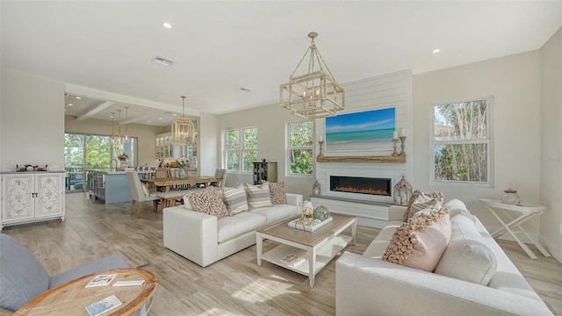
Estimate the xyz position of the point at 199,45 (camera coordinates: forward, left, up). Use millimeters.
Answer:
(3164, 1143, 1588)

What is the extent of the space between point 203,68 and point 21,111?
357cm

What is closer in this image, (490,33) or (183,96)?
(490,33)

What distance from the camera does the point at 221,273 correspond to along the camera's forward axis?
249cm

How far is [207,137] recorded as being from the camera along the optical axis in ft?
25.3

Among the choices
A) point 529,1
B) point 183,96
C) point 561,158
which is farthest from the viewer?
point 183,96

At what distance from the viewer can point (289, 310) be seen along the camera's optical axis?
1902 millimetres

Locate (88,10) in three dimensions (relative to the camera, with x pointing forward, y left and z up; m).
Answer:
(2.43, 2.08, 1.60)

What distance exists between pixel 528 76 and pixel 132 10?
5.40 meters

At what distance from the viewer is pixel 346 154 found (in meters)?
4.85

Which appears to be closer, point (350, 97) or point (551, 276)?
point (551, 276)

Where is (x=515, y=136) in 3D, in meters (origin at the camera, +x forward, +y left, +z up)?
(3.45, -3.59, 0.33)

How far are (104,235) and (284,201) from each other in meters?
3.03

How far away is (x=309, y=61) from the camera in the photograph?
3.66 meters

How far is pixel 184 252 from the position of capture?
2.79 metres

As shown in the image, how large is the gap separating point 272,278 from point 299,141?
4.12m

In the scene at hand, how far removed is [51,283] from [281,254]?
78.5 inches

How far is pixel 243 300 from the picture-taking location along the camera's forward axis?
6.65ft

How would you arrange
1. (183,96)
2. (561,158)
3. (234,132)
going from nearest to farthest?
(561,158), (183,96), (234,132)

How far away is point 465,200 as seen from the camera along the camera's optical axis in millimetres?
3830

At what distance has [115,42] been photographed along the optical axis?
3.09 m

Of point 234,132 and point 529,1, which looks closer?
point 529,1

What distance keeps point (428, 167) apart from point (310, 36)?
3170 mm
